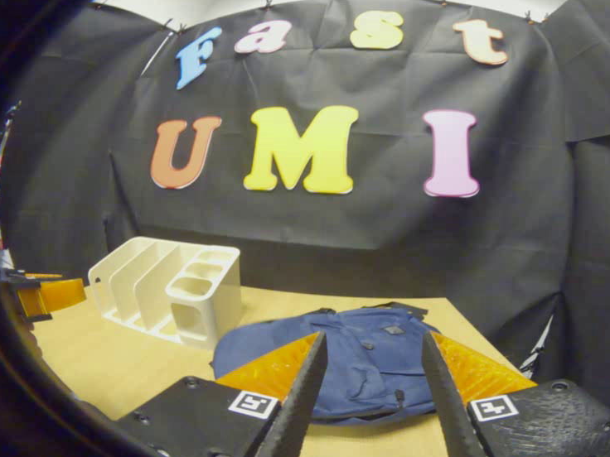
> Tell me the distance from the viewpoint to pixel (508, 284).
62.3 centimetres
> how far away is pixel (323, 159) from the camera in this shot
78.8 centimetres
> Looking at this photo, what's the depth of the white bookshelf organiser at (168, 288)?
46.5 centimetres
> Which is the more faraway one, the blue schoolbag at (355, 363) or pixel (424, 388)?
the blue schoolbag at (355, 363)
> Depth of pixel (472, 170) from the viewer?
64.1 centimetres
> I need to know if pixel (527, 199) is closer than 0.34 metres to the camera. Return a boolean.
false
